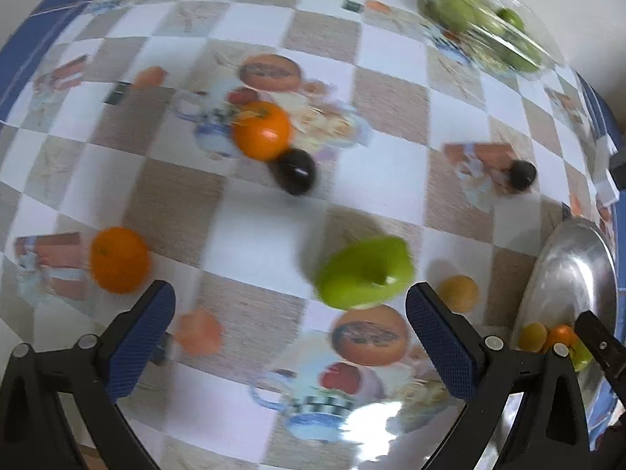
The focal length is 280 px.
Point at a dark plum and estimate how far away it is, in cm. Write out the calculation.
Position in the image: (295, 172)
Opposite edges: (283, 153), (309, 191)
Size in the image = sqrt((309 - 283)^2 + (191 - 153)^2) = 46 px
Actual size ≈ 2.7 cm
Distance from the camera = focal length * actual size / size in the image = 280 * 2.7 / 46 = 16.4 cm
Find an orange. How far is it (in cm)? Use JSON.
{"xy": [119, 265], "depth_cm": 12.8}
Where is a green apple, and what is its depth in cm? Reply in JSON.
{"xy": [362, 272], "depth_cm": 13.2}
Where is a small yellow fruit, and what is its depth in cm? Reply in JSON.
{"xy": [458, 292], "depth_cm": 13.9}
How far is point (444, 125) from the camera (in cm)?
19.4
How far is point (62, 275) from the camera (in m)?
0.15
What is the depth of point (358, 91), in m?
0.20
